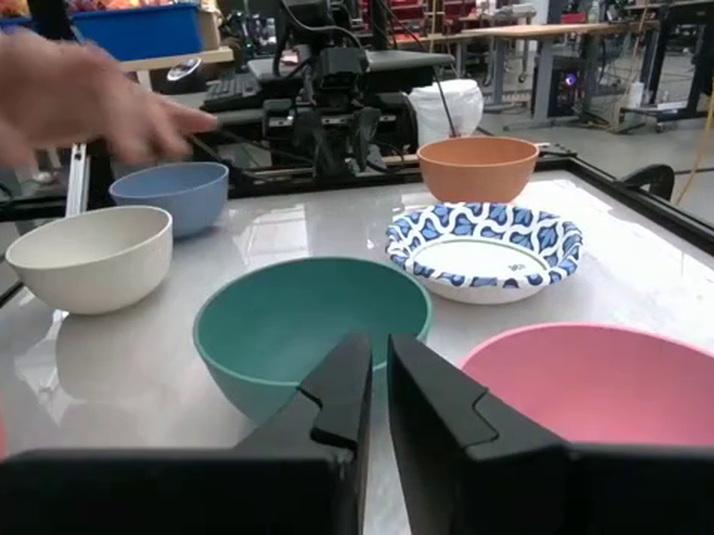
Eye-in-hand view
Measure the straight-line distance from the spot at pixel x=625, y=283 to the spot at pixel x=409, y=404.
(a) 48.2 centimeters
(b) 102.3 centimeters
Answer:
a
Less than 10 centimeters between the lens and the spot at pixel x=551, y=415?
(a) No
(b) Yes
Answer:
a
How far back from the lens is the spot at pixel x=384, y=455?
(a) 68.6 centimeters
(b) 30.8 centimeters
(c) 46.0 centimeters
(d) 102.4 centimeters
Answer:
b
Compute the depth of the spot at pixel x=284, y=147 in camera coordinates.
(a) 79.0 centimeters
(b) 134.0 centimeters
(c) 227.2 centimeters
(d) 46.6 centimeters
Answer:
a
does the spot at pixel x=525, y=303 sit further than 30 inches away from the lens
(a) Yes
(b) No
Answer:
b
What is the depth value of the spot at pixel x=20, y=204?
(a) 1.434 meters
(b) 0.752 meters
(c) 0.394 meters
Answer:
b
